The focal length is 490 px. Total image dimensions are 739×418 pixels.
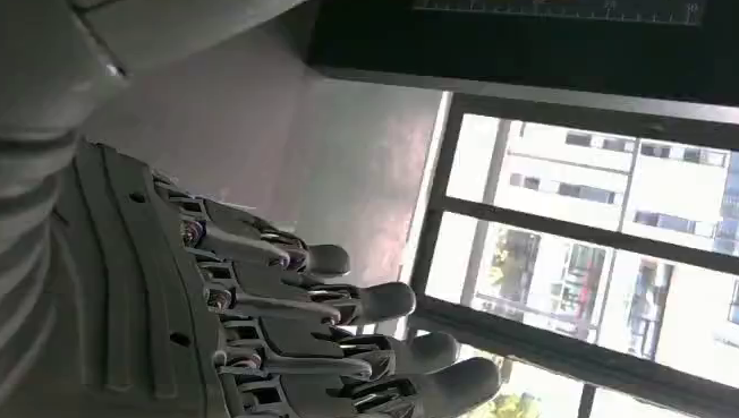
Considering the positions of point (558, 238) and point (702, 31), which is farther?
point (558, 238)

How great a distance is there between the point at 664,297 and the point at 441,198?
3.719 ft

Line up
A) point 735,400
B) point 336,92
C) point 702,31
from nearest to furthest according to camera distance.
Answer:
point 702,31
point 336,92
point 735,400

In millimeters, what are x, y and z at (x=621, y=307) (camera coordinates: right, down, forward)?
(1169, 457, 2218)

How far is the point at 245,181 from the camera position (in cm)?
39.0

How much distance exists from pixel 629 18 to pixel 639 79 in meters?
0.04

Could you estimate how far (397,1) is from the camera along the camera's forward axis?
15.39 inches

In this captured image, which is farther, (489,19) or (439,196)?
(439,196)

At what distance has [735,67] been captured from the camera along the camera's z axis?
11.13 inches

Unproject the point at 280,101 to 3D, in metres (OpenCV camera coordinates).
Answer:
(-0.073, -0.089, 0.406)

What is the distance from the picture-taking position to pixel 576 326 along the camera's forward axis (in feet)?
7.48

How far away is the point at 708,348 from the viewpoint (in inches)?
80.80

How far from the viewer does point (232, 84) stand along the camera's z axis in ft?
1.16

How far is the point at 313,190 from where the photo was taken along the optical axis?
48.2 cm

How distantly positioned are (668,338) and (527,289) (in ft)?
2.10

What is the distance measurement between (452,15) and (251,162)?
195mm

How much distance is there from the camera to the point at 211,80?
337mm

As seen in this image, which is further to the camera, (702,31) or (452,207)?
(452,207)

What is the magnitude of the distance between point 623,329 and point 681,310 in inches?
10.20

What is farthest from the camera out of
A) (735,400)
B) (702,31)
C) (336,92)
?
(735,400)

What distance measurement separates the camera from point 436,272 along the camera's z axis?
2.52m

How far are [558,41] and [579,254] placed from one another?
2208mm

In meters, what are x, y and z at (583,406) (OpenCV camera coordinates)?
(0.969, 0.893, 2.193)
